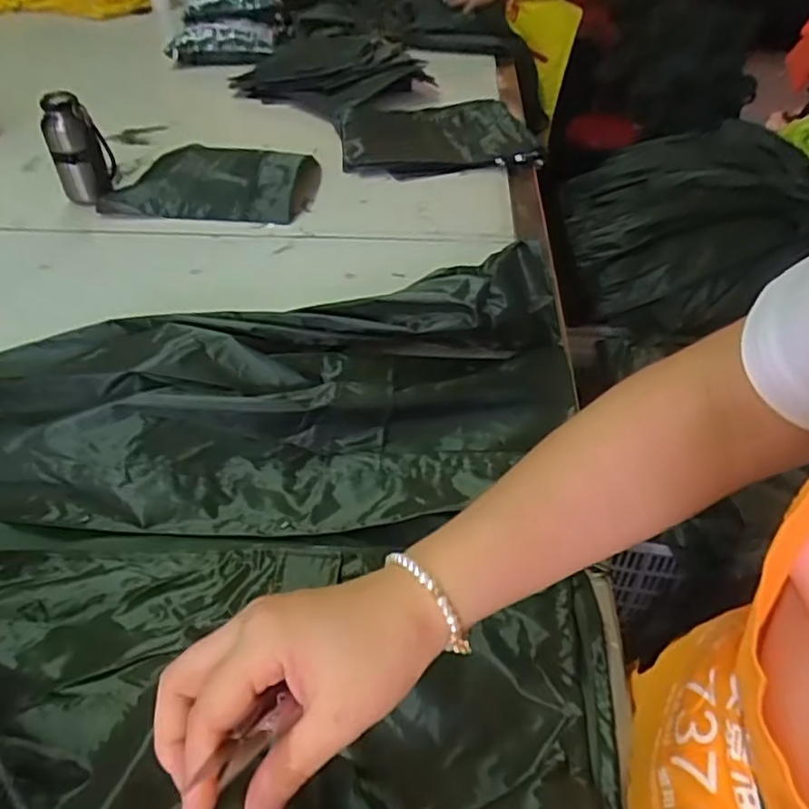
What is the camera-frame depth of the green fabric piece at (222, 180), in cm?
110.4
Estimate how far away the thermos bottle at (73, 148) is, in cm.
105.2
